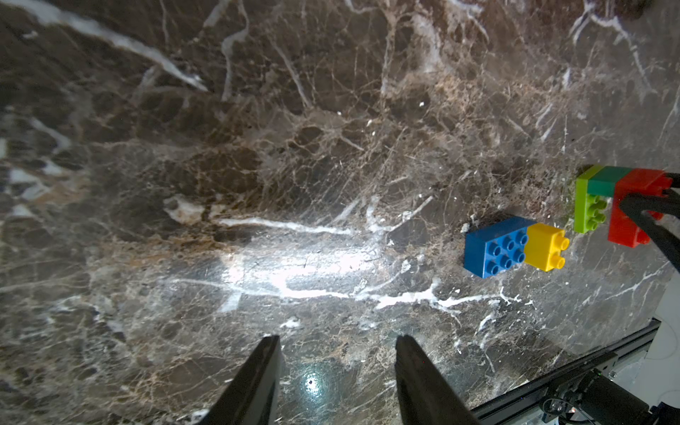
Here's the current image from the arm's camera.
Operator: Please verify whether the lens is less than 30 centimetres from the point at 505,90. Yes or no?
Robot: yes
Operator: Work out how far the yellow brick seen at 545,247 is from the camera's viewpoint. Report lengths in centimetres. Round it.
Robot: 19 centimetres
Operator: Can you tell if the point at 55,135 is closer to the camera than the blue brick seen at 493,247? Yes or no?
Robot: yes
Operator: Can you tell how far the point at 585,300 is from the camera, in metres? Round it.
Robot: 0.34 metres
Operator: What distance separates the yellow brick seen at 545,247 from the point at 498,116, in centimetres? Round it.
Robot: 11 centimetres
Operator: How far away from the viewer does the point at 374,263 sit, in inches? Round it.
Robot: 7 inches
